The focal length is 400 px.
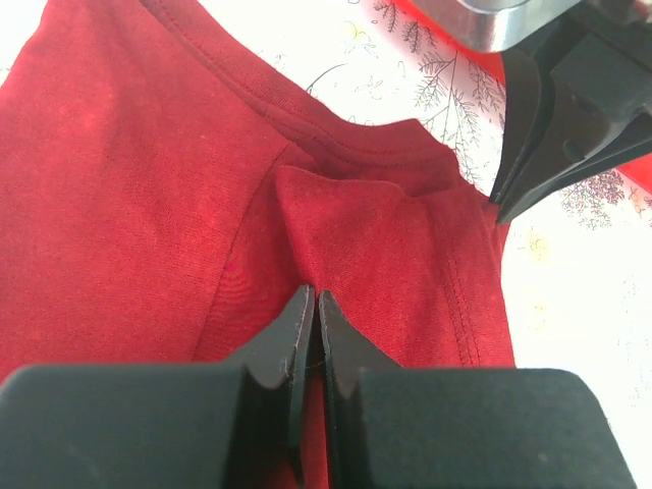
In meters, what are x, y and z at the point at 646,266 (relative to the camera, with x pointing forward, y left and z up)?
(0.284, -0.236, -0.013)

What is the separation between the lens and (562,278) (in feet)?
0.818

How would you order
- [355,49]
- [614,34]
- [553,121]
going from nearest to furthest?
[614,34], [553,121], [355,49]

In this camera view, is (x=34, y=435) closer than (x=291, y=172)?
Yes

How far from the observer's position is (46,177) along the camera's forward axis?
0.151 metres

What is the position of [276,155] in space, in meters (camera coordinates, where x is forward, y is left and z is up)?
(0.186, 0.019, 0.043)

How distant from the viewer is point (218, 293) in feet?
0.540

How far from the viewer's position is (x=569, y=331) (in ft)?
0.790

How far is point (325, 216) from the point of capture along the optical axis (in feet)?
0.570

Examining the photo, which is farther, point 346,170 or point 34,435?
point 346,170

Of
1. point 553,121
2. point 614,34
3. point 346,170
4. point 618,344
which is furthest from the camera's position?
point 618,344

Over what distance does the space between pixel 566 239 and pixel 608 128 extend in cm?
17.4

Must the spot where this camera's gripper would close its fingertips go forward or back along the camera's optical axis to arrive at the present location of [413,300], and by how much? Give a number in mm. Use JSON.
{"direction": "forward", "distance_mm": 32}

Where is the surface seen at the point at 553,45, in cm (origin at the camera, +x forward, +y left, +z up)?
(11.3, -6.8, 5.8)

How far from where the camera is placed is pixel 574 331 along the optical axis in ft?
0.794

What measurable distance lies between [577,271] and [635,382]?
0.256 ft

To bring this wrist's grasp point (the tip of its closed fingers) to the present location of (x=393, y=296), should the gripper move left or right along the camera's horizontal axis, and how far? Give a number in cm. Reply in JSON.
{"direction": "right", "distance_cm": 3.5}

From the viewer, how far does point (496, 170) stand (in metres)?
0.251

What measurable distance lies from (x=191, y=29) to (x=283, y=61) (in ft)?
0.158

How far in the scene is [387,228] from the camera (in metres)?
0.186

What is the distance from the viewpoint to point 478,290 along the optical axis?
0.617 feet

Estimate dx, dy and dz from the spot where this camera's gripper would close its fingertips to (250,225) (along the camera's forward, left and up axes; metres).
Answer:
(0.025, 0.028, 0.028)

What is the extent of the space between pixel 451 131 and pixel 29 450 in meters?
0.254

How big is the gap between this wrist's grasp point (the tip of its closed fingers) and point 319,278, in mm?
13

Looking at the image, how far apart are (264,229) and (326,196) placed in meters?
0.031

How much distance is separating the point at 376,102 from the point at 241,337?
151 mm

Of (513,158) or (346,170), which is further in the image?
(346,170)
